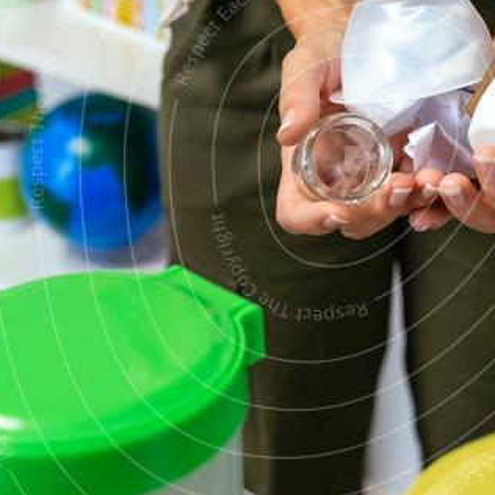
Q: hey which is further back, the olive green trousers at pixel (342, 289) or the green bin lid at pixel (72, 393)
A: olive green trousers
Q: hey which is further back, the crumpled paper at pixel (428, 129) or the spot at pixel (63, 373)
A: crumpled paper at pixel (428, 129)
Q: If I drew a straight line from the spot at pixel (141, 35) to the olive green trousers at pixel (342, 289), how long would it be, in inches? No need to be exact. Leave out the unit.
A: 26
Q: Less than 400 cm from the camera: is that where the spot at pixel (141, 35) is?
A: yes
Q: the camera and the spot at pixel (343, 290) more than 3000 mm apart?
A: no
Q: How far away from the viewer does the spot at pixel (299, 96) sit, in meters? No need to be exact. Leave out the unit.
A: 1.24
